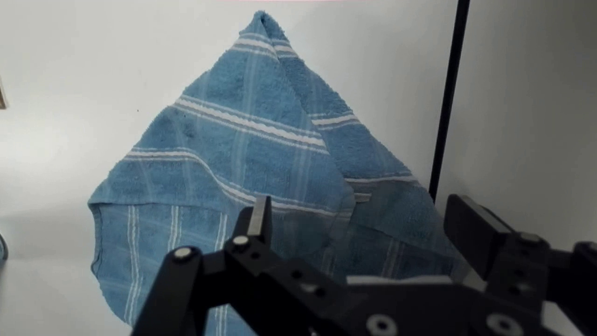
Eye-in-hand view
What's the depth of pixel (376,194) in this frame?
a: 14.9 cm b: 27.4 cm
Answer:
b
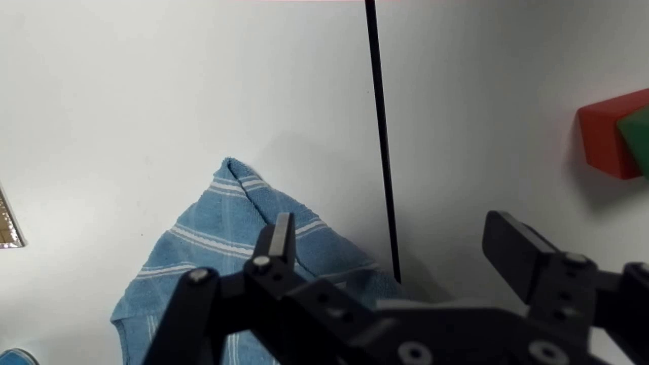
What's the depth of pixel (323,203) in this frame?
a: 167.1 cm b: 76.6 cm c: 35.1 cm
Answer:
c
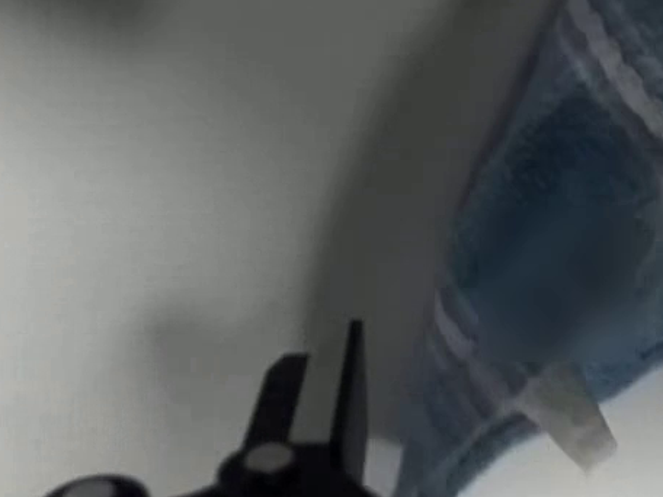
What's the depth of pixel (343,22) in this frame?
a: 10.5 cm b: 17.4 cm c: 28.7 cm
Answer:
b
